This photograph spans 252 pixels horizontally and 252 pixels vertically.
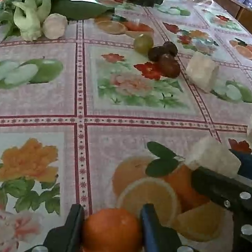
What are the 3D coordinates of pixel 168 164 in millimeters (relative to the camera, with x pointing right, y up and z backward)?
(32, -28, -159)

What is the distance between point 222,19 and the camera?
42.4 cm

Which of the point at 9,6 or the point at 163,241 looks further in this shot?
the point at 9,6

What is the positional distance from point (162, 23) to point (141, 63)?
0.504 feet

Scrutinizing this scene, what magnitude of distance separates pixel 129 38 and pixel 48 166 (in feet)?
0.671

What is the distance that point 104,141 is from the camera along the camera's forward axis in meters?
0.158

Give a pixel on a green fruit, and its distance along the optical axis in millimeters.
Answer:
(143, 43), 240 millimeters

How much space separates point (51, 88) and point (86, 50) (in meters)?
0.073

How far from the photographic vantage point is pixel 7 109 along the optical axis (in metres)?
0.157

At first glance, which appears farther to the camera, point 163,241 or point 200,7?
point 200,7

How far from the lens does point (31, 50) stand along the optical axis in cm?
21.3

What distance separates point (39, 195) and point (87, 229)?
4.5 centimetres

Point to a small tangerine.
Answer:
(111, 237)

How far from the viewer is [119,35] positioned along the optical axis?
270 millimetres

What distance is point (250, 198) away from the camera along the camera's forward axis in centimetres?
10.0

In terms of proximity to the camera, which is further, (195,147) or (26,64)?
(26,64)

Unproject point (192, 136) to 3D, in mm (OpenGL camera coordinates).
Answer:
(59, -8, -183)

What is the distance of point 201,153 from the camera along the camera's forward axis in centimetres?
14.9

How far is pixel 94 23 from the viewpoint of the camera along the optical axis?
0.280 meters
